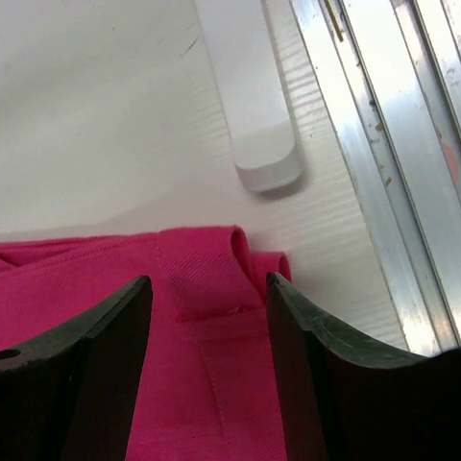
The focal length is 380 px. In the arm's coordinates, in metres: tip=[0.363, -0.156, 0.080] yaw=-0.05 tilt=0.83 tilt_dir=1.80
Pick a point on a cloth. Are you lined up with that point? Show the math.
Cloth: at (207, 405)
Spot straight below the gripper: (219, 275)
Error right in the image ≈ -0.013 m
Error up in the image ≈ -0.072 m
Image right, in the arm's axes = (cos(yaw), sin(yaw)) = (cos(-0.05), sin(-0.05)) = (0.999, -0.050)
Image up, in the arm's axes = (-sin(yaw), cos(yaw)) = (0.050, 0.999)
Move = error right * image right + error up * image up = -0.013 * (0.999, -0.050) + (-0.072) * (0.050, 0.999) = (-0.017, -0.071) m
Goal = tip + move = (0.363, -0.156) + (-0.017, -0.071) = (0.346, -0.227) m
Distance to move = sqrt((-0.017)^2 + (-0.071)^2) = 0.073 m
Lined up (within 0.02 m)? 0.073 >= 0.02, so no
